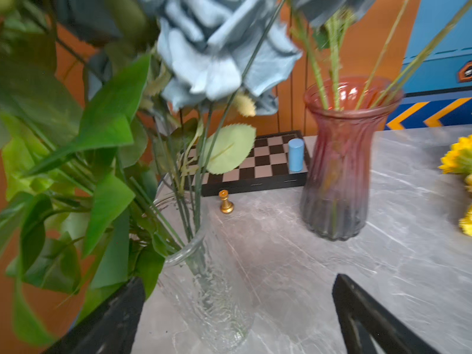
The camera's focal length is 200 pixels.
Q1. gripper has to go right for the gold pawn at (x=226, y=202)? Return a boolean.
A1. False

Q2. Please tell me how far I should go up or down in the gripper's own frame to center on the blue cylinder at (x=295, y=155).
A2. It's 5.6 cm down.

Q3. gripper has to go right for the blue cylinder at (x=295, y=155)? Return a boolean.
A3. True

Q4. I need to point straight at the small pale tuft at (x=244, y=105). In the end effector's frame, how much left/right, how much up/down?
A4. Move 0.3 cm right and 6.6 cm up.

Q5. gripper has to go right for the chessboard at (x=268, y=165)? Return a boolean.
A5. True

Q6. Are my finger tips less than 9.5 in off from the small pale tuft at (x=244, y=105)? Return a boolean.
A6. True

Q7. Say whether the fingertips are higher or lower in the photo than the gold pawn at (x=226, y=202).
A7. The fingertips are lower in the photo.

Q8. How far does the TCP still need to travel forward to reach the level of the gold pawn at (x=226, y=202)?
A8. 27.3 cm along the approach axis.

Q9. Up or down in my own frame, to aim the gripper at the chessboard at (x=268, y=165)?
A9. Move the gripper down.

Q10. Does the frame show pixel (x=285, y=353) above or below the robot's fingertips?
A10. Pixel (x=285, y=353) appears below the robot's fingertips in the frame.

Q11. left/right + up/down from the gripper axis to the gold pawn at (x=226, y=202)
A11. The gripper should go 2.8 cm left and 14.3 cm down.

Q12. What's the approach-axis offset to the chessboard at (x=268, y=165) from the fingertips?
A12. 33.5 cm more.

